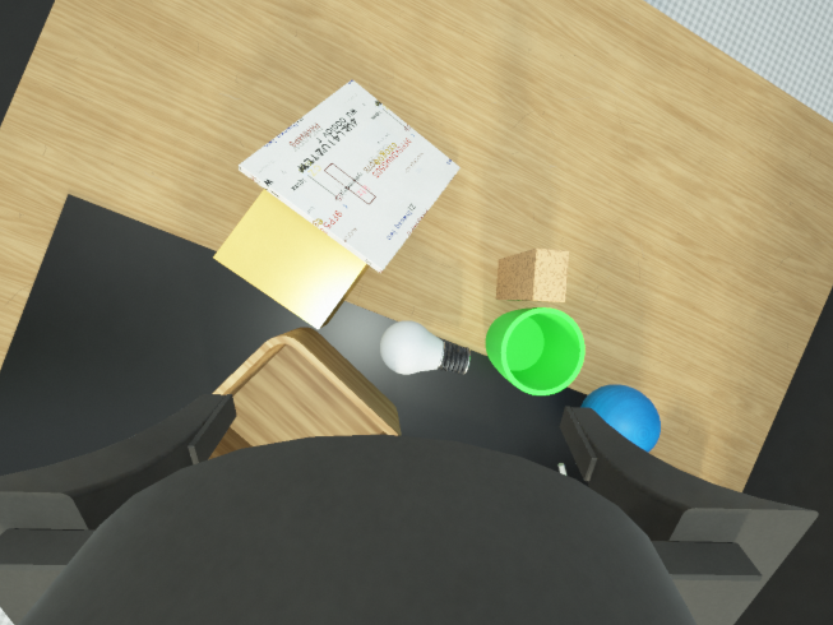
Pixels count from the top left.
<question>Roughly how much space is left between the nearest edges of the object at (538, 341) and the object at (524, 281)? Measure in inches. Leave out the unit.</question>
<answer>0.2</answer>
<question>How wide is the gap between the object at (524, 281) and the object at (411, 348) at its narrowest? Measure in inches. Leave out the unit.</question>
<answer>2.1</answer>
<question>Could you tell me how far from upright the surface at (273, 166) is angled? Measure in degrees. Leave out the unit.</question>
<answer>61</answer>
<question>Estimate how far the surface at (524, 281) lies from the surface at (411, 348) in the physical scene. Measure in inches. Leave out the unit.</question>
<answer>4.1</answer>
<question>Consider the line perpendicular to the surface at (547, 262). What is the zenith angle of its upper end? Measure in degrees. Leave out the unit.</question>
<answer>0</answer>
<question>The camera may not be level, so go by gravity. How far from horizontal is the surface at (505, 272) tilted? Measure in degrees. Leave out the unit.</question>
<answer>90</answer>
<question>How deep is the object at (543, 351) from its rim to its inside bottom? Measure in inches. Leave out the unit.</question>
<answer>2.3</answer>
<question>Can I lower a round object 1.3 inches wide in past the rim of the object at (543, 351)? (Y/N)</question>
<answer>Y</answer>
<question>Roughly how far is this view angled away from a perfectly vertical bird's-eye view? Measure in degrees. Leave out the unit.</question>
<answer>6</answer>
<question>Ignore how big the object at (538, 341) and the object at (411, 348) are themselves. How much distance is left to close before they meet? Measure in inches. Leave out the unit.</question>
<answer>0.7</answer>
